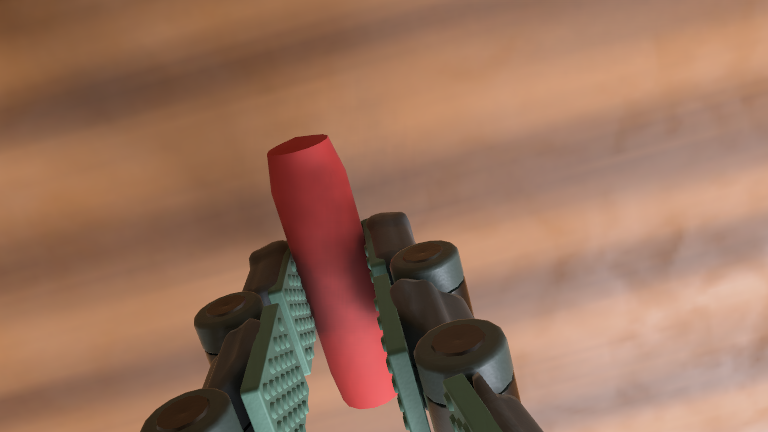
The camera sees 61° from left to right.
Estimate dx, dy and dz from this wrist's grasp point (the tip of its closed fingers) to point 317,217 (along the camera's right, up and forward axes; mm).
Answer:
(-5, 21, -6)

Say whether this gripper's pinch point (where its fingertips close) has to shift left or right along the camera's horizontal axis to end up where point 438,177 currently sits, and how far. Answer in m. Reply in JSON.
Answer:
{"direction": "right", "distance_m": 0.030}

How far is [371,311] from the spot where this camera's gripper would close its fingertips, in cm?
1.1

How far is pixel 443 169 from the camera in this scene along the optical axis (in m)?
0.223

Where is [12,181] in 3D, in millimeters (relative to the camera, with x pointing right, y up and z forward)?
(-121, 11, 215)

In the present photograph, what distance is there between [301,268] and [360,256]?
1.6cm

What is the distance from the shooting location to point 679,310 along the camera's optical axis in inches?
9.73

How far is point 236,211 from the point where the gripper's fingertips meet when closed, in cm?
7.0

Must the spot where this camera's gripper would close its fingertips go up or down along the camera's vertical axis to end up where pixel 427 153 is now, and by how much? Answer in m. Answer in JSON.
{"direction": "up", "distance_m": 0.042}

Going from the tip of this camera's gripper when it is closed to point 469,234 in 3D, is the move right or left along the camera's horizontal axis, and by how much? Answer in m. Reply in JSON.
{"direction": "right", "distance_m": 0.041}

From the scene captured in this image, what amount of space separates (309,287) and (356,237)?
18 mm

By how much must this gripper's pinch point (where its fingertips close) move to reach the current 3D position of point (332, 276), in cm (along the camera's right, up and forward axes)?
(-0.2, 0.6, -0.1)

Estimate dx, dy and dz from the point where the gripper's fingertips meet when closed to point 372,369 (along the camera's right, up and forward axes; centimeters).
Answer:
(0.8, -2.1, 0.9)

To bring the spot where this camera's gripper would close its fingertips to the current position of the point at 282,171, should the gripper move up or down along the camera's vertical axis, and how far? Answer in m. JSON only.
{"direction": "up", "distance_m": 0.032}

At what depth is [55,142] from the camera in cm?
21.1

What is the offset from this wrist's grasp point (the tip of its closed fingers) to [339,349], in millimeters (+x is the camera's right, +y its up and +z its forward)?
(-1, -15, 7)

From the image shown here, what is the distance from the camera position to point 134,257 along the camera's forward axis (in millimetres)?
226

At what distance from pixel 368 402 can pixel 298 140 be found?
0.075 m

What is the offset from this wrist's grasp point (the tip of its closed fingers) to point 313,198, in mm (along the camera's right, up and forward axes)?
(-6, 25, -8)

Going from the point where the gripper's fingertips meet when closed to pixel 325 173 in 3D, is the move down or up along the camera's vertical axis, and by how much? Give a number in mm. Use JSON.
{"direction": "up", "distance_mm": 31}
